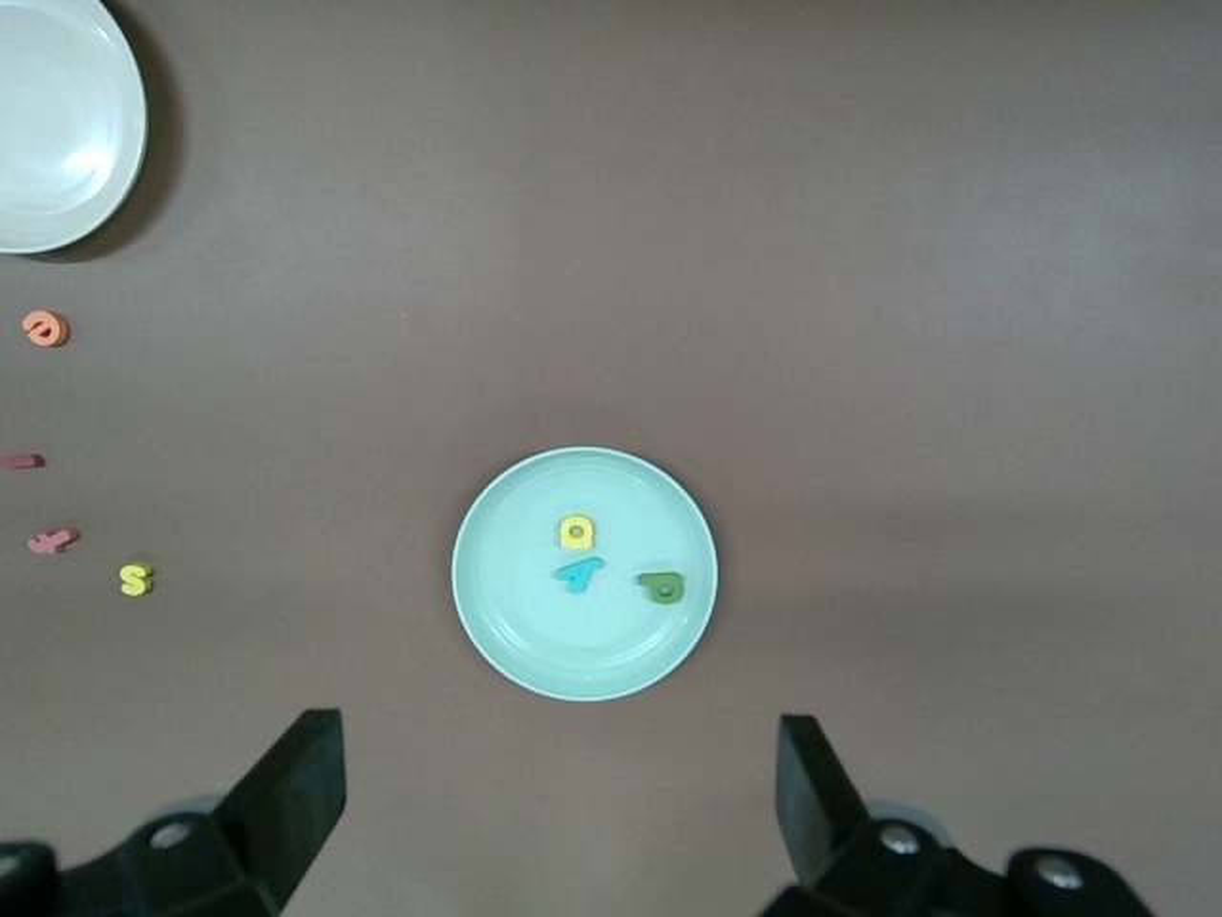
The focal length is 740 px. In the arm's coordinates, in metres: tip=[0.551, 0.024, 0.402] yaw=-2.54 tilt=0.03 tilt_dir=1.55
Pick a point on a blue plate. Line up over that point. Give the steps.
Blue plate: at (583, 574)
Going straight down, the gripper lands at: (604, 469)
Error right in the image ~ -0.018 m
Error up in the image ~ -0.082 m
Image right, in the arm's axes = (cos(yaw), sin(yaw)) = (cos(-2.54), sin(-2.54)) = (-0.824, -0.566)
Image up, in the arm's axes = (-sin(yaw), cos(yaw)) = (0.566, -0.824)
Move = error right * image right + error up * image up = -0.018 * (-0.824, -0.566) + (-0.082) * (0.566, -0.824) = (-0.032, 0.078) m
New position = tip + move = (0.551, 0.024) + (-0.032, 0.078) = (0.519, 0.102) m
Length of the move = sqrt((-0.032)**2 + 0.078**2) = 0.084 m
Lined up before the move (within 0.02 m)? 0.084 >= 0.02, so no
